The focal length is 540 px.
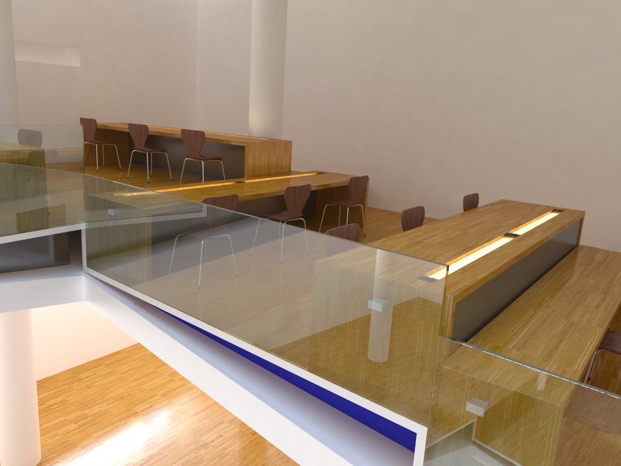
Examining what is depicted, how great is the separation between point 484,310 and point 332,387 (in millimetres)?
922

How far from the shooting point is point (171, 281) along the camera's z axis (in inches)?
144

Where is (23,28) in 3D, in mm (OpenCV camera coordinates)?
(-3823, -2725, 7160)

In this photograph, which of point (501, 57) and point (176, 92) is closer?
point (501, 57)

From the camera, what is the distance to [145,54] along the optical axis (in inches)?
343

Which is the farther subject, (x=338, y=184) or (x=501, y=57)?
(x=501, y=57)

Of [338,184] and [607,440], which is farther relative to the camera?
[338,184]

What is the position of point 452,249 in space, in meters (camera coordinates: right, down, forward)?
(0.86, 0.10, 3.26)

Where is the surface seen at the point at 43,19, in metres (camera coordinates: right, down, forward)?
(-3.65, -2.91, 7.35)

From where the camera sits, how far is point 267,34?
6416 millimetres

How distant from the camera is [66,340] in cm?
852

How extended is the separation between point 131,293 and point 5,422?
3.40m

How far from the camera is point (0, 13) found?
5.18 metres

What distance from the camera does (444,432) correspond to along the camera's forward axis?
2405 millimetres

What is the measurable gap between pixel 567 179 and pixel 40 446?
23.6 ft

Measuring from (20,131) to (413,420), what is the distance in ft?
10.6

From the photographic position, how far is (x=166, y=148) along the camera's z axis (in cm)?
767

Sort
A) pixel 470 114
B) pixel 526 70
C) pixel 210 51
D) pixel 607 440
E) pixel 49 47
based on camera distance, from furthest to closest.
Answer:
pixel 210 51 → pixel 49 47 → pixel 470 114 → pixel 526 70 → pixel 607 440

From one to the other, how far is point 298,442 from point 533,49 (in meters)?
5.39

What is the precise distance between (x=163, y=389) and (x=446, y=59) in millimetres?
6238

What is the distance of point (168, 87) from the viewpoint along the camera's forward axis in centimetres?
922

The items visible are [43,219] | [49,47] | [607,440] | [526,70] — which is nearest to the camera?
[607,440]

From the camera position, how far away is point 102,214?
13.6 ft
